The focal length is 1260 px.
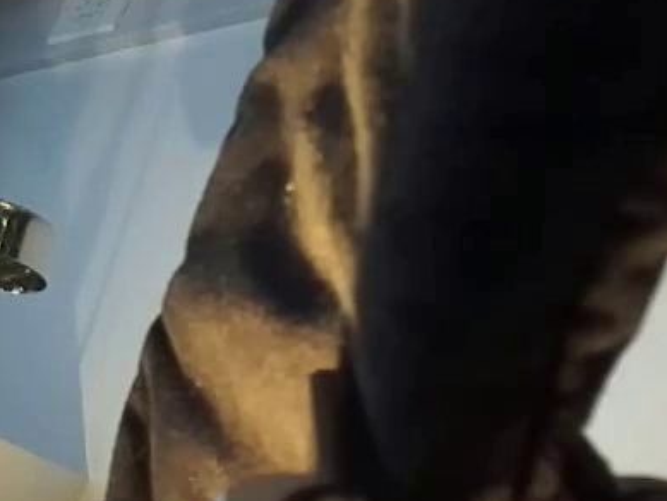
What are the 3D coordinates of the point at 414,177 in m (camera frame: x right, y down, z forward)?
(0.008, -0.007, 0.129)

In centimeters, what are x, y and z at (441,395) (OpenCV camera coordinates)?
(1.1, 1.5, 13.3)

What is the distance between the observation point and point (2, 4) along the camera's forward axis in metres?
1.380

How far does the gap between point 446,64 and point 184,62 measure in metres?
0.974

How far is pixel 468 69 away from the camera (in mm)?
124

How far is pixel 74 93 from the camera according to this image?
1196 mm

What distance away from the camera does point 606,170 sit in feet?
0.405

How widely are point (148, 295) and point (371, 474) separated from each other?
834 mm

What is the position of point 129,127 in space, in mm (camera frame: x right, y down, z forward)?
(-179, -107, 1093)

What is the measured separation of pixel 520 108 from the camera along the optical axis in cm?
12.3

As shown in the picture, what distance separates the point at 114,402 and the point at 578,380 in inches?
32.23

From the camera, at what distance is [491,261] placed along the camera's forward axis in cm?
12.8

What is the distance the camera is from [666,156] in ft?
0.405

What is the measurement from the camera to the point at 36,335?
3.429 feet

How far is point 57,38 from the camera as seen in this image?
125.2 centimetres
